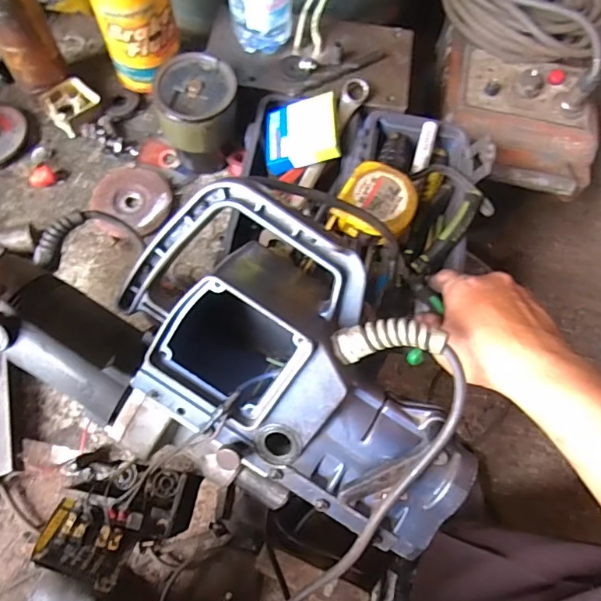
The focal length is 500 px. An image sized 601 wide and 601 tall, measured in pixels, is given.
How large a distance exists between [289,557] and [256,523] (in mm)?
66

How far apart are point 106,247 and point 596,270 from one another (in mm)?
840

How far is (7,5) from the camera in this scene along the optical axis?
19.96 inches

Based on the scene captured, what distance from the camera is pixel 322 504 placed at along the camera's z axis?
0.392 m

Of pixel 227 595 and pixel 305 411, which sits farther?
pixel 227 595

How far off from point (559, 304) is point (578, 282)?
0.061m

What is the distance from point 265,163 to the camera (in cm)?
53.8

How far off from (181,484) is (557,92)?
0.660 metres

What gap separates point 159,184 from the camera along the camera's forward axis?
22.97 inches

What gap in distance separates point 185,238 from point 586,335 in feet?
2.497

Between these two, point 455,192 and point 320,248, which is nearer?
point 320,248

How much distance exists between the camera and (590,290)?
35.07 inches

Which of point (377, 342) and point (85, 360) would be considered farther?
point (85, 360)

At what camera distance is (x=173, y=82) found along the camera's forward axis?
0.512 m

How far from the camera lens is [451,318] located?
37.7cm

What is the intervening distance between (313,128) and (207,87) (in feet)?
0.386

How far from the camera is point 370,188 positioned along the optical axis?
480 mm

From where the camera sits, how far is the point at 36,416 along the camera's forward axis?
49.1 centimetres

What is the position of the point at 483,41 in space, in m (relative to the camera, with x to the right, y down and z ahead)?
(0.244, -0.346, 0.662)

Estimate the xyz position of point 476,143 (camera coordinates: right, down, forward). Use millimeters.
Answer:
(193, -172, 542)

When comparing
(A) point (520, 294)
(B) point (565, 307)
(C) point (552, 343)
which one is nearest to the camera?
(C) point (552, 343)

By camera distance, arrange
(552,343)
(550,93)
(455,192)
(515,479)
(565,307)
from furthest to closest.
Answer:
(565,307), (515,479), (550,93), (455,192), (552,343)

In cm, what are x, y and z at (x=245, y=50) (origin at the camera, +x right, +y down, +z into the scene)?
(-6.4, -29.0, 57.4)
